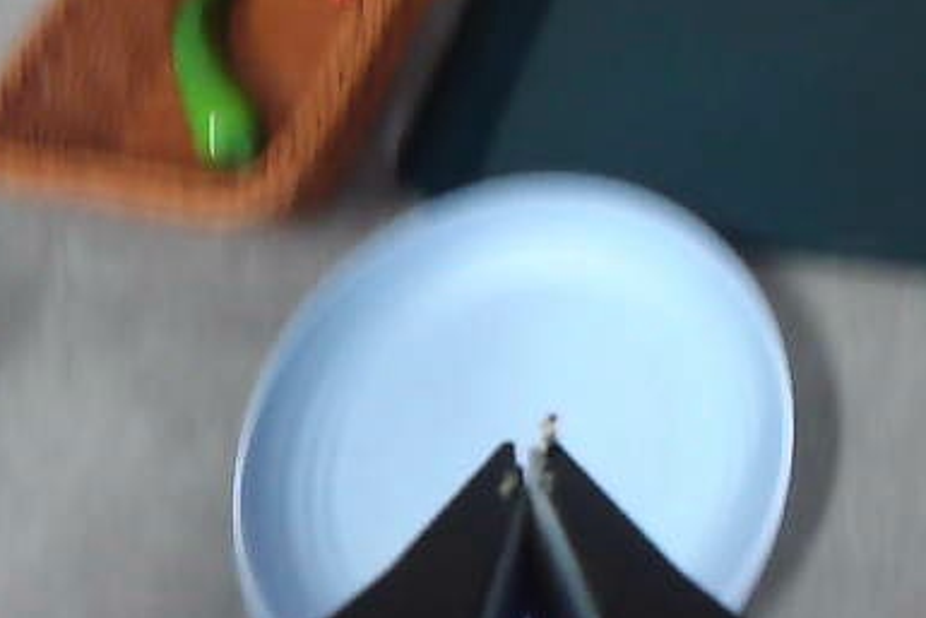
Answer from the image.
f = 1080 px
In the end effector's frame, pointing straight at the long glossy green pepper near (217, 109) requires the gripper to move down.
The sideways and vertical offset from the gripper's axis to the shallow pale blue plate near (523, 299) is 0.3 cm to the left and 9.1 cm down.
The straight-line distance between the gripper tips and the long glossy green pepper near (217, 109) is 39.3 cm.
